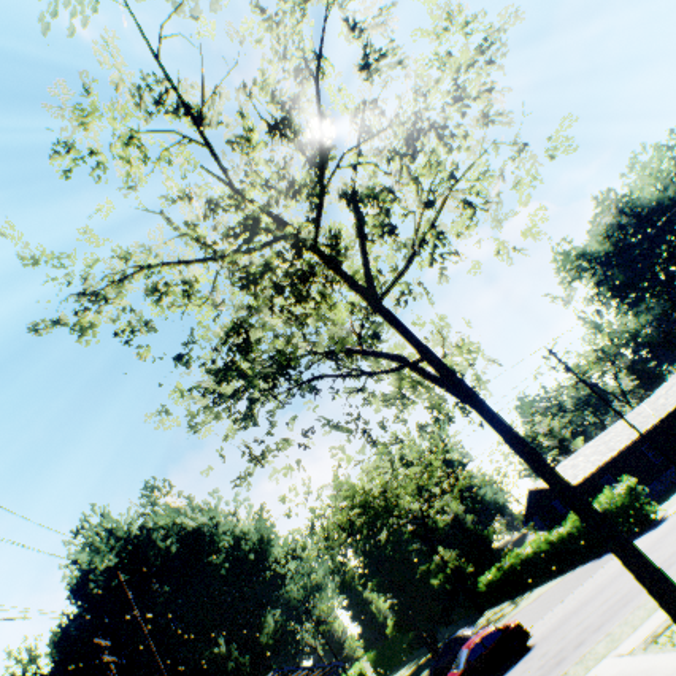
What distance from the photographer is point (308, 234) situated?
1351 cm

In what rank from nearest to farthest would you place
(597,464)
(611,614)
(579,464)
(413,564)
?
(611,614)
(597,464)
(579,464)
(413,564)

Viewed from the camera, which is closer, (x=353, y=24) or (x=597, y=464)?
(x=353, y=24)

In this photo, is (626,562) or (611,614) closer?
(626,562)

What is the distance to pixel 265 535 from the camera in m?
66.3

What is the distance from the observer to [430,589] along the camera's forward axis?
56.3m

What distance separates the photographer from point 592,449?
4579 cm

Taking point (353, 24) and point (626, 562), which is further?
point (353, 24)

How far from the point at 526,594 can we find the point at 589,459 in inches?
513

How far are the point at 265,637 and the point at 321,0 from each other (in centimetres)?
5349

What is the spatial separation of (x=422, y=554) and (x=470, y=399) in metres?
64.3

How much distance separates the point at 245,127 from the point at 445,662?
104 feet

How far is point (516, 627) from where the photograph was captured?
73.5 feet

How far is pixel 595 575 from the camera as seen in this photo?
27139 mm

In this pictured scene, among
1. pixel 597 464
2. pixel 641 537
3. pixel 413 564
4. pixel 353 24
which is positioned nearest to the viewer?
pixel 353 24

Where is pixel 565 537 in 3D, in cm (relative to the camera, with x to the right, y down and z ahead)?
(1713, 1520, 3757)

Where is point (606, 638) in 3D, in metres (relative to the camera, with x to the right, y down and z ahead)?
(8.25, 9.30, 14.99)

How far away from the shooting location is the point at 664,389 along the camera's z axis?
46964mm

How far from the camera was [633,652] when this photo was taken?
40.6ft

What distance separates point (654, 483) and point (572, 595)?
66.0 ft

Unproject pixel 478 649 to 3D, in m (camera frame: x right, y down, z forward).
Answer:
(6.36, 14.20, 21.78)

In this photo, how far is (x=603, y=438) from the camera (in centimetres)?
4716

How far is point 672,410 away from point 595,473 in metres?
7.82
